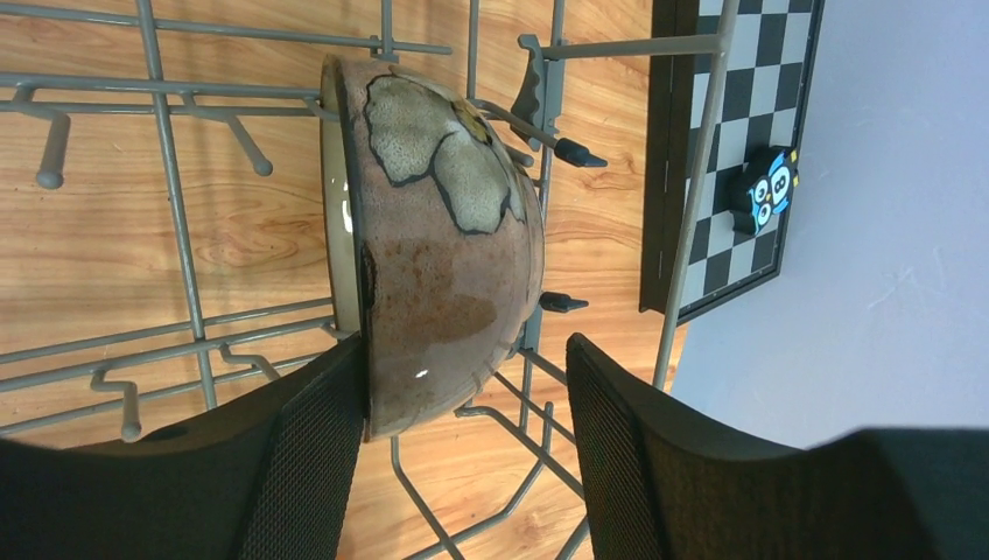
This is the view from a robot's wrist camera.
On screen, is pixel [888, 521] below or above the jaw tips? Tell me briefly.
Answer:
In the image, pixel [888, 521] is below the jaw tips.
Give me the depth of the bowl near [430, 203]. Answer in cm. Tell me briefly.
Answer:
Its depth is about 12.6 cm.
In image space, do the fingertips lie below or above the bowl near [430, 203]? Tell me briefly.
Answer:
The fingertips appear below the bowl near [430, 203] in the frame.
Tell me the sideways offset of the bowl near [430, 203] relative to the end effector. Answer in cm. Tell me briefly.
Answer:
It comes to 0.9 cm left.
